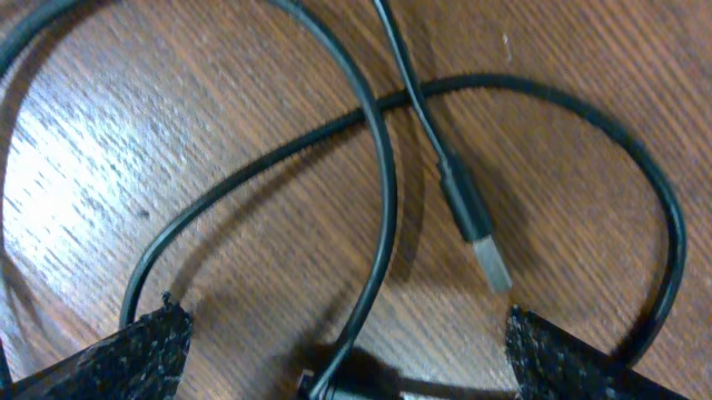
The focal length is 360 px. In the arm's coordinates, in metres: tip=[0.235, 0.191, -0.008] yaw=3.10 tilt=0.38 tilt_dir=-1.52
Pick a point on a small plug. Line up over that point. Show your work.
Small plug: pixel (471, 215)
Where the gripper would land: (353, 328)
Gap right in the image ≈ 0.029 m
Gap up in the image ≈ 0.031 m
Image right, in the arm's axes = (cos(yaw), sin(yaw)) = (cos(3.10), sin(3.10)) = (-0.999, 0.042)
Image up, in the arm's axes = (-sin(yaw), cos(yaw)) = (-0.042, -0.999)
Move = gap right × image right + gap up × image up = 0.029 × (-0.999, 0.042) + 0.031 × (-0.042, -0.999) = (-0.030, -0.030) m
New position = tip + move = (0.235, 0.191) + (-0.030, -0.030) = (0.205, 0.161) m
Distance to move = √((-0.030)² + (-0.030)²) = 0.042 m
Lined up before the move (within 0.02 m)? 0.042 ≥ 0.02, so no
